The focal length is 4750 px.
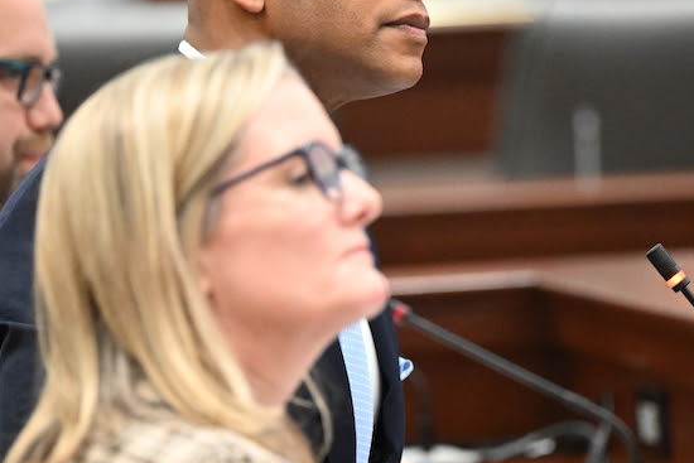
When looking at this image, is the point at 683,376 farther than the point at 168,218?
Yes

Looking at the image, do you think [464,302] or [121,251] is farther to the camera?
[464,302]

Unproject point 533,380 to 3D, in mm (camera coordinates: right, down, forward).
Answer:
(228, 183, 5820)

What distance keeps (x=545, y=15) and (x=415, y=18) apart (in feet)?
13.9

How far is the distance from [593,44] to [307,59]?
425 cm

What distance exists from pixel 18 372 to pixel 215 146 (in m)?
0.80

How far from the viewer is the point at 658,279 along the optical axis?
664 centimetres

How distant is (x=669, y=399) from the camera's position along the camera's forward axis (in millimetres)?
6245

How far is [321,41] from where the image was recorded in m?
4.68

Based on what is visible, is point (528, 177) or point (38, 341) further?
point (528, 177)

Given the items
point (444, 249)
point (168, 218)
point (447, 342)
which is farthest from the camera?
point (444, 249)

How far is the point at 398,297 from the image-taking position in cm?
685

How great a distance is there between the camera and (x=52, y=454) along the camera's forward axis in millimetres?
3122

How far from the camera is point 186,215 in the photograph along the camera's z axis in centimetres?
315

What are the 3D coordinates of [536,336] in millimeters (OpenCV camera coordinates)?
(276, 152, 6906)

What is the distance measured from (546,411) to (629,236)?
0.86 metres

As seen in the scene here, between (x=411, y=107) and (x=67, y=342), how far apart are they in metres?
7.34

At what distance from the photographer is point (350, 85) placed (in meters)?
4.72

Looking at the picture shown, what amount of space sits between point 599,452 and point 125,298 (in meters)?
3.14

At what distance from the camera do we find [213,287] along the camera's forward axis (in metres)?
3.19

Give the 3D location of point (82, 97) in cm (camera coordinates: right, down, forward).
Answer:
(-47, -24, 843)

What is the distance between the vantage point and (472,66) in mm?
10514

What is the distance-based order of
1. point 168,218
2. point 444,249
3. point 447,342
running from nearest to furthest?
point 168,218 → point 447,342 → point 444,249
